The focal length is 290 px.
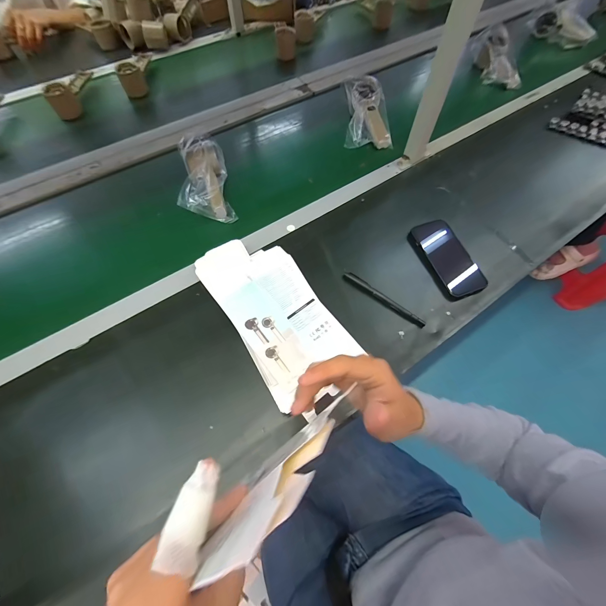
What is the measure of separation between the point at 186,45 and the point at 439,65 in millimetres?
786

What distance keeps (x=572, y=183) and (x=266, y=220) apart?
686 millimetres

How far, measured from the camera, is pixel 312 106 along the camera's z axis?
683 millimetres

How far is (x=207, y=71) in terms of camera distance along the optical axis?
92.2cm

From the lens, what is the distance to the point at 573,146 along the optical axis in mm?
663

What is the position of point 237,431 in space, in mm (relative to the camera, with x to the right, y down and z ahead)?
(-86, 170, 377)

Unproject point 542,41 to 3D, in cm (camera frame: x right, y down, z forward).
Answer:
(76.2, -83.0, 90.6)

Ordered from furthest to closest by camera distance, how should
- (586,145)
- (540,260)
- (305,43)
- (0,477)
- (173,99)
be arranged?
(173,99)
(305,43)
(586,145)
(540,260)
(0,477)

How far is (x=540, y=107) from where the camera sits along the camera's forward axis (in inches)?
27.45

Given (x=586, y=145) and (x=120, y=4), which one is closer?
(x=586, y=145)

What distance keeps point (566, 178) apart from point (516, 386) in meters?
1.459

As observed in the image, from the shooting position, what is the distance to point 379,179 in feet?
1.898

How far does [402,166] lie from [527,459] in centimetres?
54.3

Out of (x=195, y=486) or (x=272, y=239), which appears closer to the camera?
(x=195, y=486)

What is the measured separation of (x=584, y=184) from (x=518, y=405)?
5.323 feet

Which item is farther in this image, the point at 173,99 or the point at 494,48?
the point at 173,99

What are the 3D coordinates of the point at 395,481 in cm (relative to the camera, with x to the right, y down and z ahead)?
(14.5, 27.9, 44.7)

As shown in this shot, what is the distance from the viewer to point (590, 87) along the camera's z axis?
28.87 inches

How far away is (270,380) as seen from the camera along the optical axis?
14.56 inches

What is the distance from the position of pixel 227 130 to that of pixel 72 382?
0.581m

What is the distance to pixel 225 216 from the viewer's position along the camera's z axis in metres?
0.531

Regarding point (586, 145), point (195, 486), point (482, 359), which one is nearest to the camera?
point (195, 486)

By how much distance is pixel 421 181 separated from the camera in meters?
0.597
